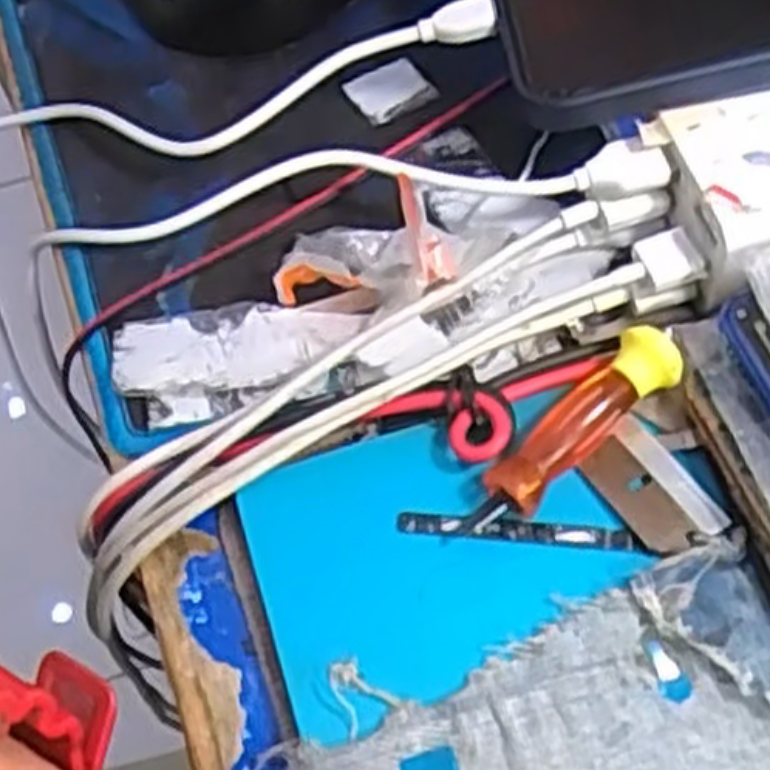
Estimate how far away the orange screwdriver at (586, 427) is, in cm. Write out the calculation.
Edges: (465, 530), (667, 330)
Actual span parallel to the image plane ≈ 6.7 cm
Span in the image = sqrt((667 - 465)^2 + (530 - 330)^2) = 284 px
Focal length ≈ 1180 px
Distance = focal length * actual span / span in the image = 1180 * 6.7 / 284 = 27.8 cm
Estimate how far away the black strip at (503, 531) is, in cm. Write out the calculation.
Edges: (395, 521), (636, 540)
Actual span parallel to the image plane ≈ 5.6 cm
Span in the image = sqrt((636 - 395)^2 + (540 - 521)^2) = 242 px
Distance = focal length * actual span / span in the image = 1180 * 5.6 / 242 = 27.3 cm
